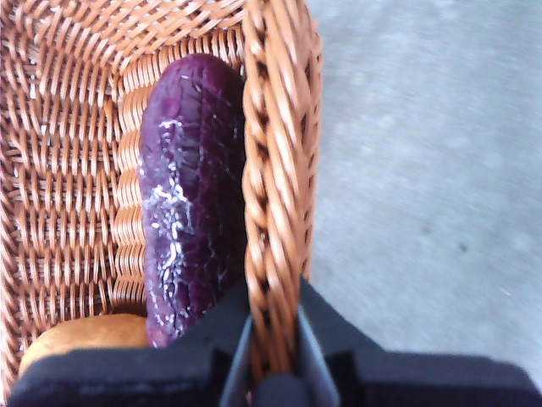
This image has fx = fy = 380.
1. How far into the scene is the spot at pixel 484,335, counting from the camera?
~23.6 centimeters
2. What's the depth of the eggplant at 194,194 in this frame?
~13.2 centimeters
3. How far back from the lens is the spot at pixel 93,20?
~19.7 centimeters
